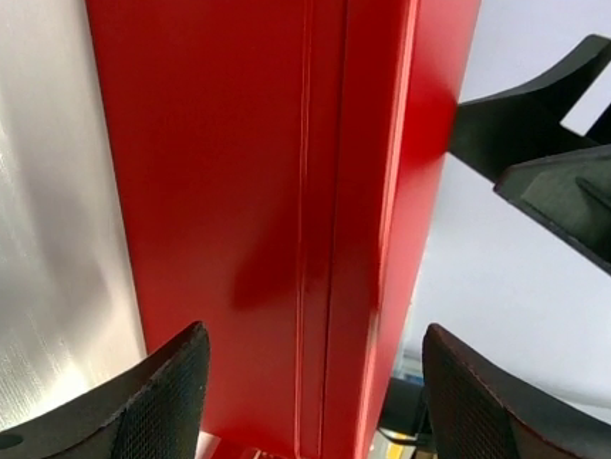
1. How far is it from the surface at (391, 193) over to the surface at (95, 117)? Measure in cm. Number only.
7.3
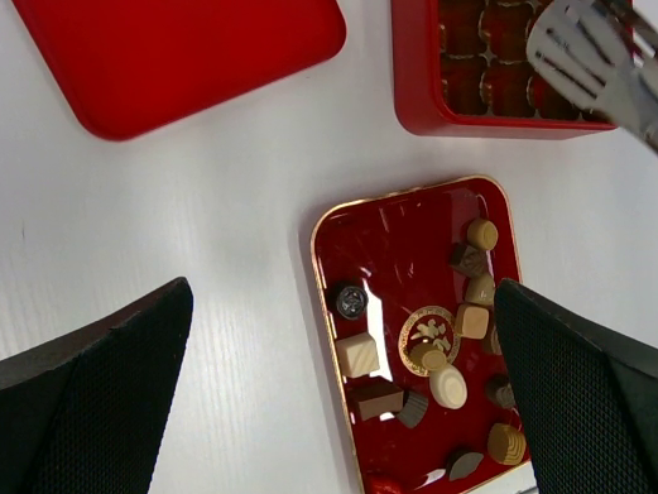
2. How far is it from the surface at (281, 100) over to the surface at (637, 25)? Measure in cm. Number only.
21.5
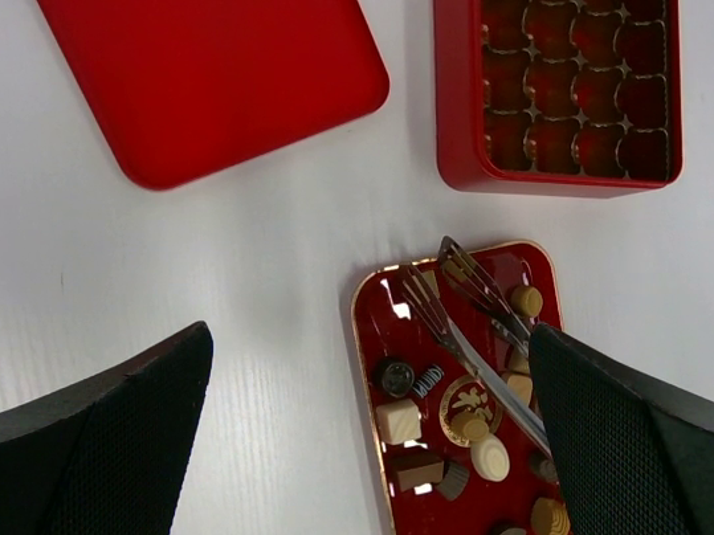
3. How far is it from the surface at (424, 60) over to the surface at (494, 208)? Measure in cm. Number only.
12.2
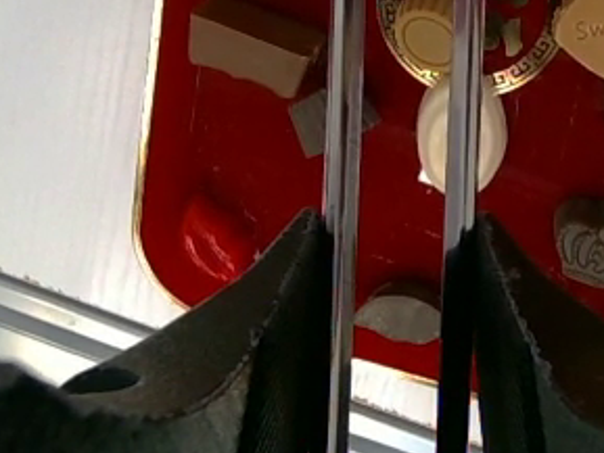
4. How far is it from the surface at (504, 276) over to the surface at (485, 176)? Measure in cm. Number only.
12.9
